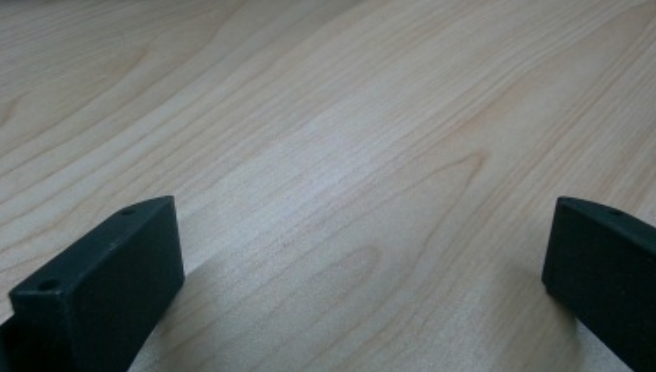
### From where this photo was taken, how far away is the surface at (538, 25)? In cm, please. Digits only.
13.4

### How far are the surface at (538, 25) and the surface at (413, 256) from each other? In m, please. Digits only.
0.106

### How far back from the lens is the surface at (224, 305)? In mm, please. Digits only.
73

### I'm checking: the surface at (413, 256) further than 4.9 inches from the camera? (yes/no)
no

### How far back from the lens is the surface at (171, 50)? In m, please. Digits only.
0.122

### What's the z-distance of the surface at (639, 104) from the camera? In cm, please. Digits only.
10.9

